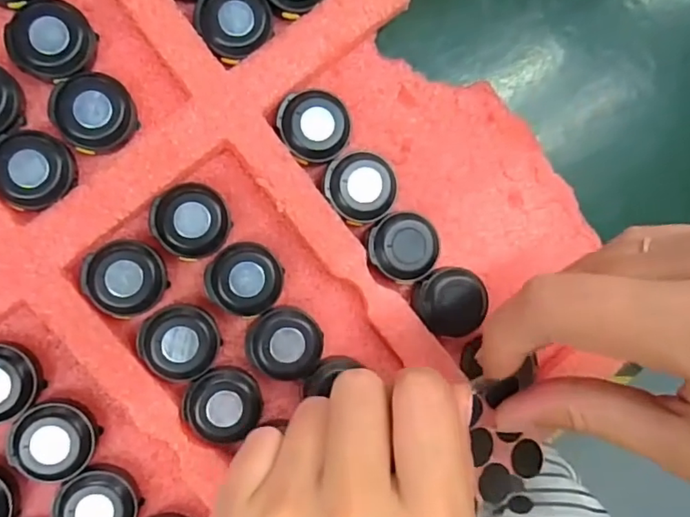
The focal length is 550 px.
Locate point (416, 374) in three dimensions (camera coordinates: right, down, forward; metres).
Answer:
(0.021, 0.036, 0.170)

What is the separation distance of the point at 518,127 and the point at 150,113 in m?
0.161

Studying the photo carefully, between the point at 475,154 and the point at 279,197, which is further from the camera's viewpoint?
the point at 475,154

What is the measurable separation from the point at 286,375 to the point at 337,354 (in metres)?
0.026

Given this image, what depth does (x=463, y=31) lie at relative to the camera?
0.875 ft

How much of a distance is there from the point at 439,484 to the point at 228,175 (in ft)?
0.468

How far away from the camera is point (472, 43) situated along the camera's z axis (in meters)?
0.269

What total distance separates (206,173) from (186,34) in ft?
0.177

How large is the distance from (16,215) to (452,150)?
0.591ft

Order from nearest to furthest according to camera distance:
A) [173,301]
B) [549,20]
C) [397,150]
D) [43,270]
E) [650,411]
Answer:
1. [650,411]
2. [43,270]
3. [173,301]
4. [397,150]
5. [549,20]

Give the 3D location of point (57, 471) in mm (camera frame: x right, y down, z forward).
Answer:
(-107, 79, 199)

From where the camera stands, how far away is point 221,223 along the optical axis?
21.8cm

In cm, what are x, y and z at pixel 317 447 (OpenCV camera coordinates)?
(-0.8, 5.7, 16.6)

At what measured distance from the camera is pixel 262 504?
155 mm

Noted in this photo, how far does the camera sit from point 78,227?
204mm

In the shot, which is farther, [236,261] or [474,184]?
[474,184]

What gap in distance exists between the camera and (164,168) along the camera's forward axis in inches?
8.31

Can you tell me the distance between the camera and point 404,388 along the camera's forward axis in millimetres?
168

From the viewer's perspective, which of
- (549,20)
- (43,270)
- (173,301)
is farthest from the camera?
(549,20)

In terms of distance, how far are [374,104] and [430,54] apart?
0.047 meters

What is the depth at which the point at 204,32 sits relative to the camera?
0.216m

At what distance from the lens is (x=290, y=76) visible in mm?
223

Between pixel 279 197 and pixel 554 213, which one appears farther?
pixel 554 213
